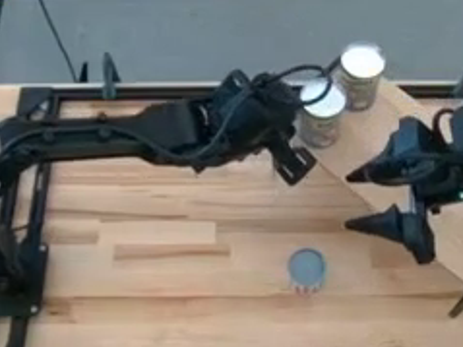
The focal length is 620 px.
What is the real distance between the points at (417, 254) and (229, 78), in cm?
38.9
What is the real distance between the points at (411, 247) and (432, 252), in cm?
2.7
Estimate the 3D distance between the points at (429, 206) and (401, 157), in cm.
8.1
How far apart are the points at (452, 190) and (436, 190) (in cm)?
1.6
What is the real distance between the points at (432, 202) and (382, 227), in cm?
6.2
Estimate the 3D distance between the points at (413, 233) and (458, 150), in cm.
11.2
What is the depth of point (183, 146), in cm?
73.3
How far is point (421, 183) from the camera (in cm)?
63.7
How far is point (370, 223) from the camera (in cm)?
69.1
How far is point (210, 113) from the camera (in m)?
0.762
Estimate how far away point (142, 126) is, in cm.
72.9
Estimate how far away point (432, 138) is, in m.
0.664
